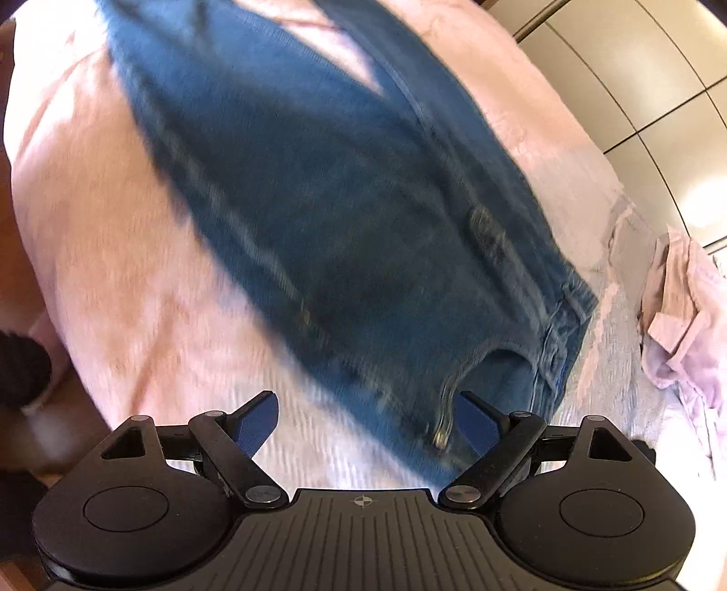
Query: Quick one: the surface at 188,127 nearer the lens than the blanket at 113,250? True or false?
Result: false
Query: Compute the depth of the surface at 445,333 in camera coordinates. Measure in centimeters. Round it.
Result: 23 centimeters
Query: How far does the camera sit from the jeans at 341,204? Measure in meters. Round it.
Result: 0.23 meters
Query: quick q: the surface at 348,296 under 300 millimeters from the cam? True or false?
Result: true
